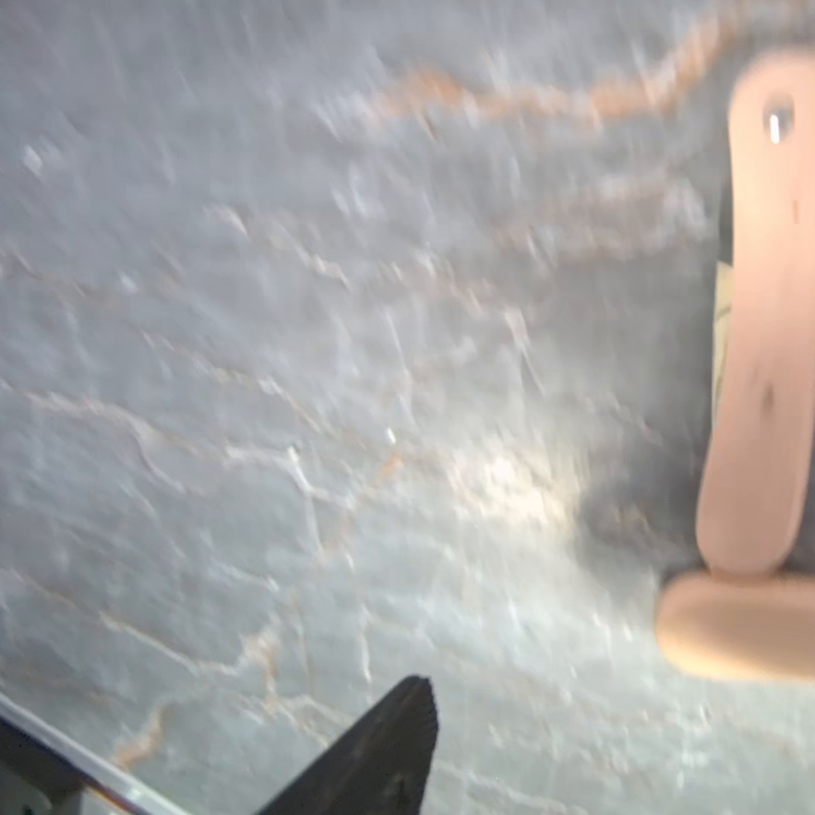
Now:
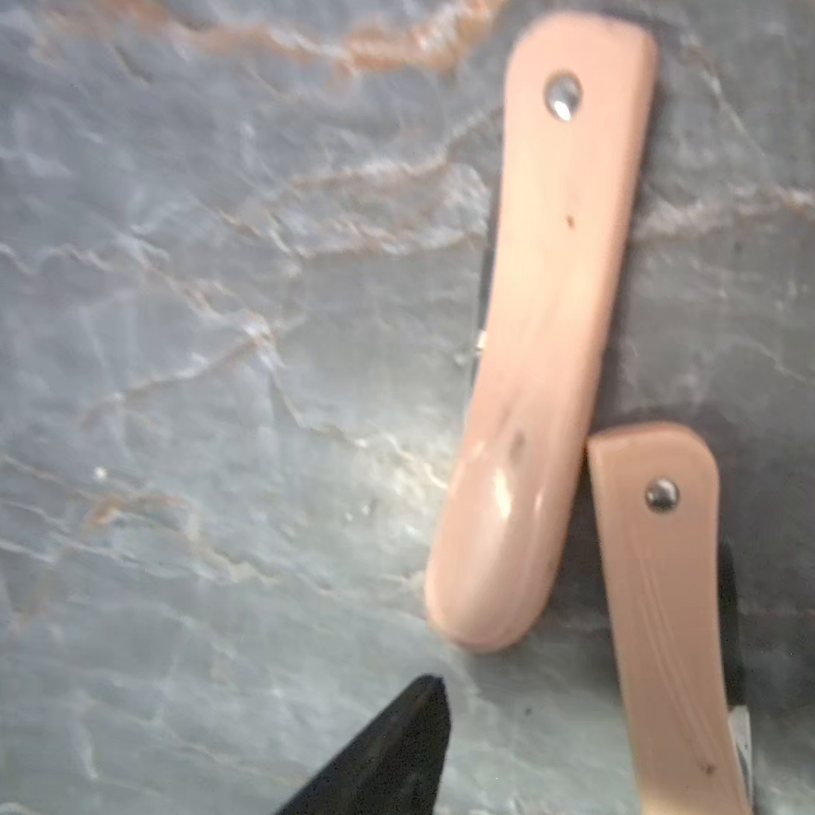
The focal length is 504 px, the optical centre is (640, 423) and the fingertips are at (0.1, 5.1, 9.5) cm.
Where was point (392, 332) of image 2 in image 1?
[619, 317]
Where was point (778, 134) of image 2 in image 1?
out of view
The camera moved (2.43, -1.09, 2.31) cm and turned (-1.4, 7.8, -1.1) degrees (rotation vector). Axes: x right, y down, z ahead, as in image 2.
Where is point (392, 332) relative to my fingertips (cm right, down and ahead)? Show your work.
Same point in image 1: (619, 317)
Lens distortion: small
With the camera's turn undone = (619, 317) rotated by (1.4, -7.8, 1.1) degrees = (551, 301)
Parallax in x = 551 - 392 = 159 px
Pixels from centre = 551 - 640 = -89 px
Depth = (focal length · move right - pixels from centre · move ahead) / parallax = (504 · 2.43 - (-89) · 2.31) / 159 = (1224.72 - (-205.59)) / 159 = 1430.31 / 159 = 9.0 cm
Right of the camera = (x - centre x) · depth / focal length = (392 - 640) · 9.0 / 504 = -4.4 cm
Down from the camera = (y - centre y) · depth / focal length = (332 - 423) · 9.0 / 504 = -1.6 cm
Offset = (right, down, depth) - fingertips = (-4.4, -1.6, 9.0) - (0.1, 5.1, 9.5) = (-4.5, -6.7, -0.5) cm
Would the fingertips close on that exact spot? no
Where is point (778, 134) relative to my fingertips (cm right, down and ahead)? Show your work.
Same point in image 1: out of view, so can't triangulate
Depth by eye ≈ 7.8 cm
Right of the camera ≈ 2.1 cm
Down from the camera ≈ -4.2 cm
Offset = (right, down, depth) - fingertips = (2.1, -4.2, 7.8) - (0.1, 5.1, 9.5) = (2.0, -9.3, -1.7) cm
Would the fingertips close on that exact spot? no
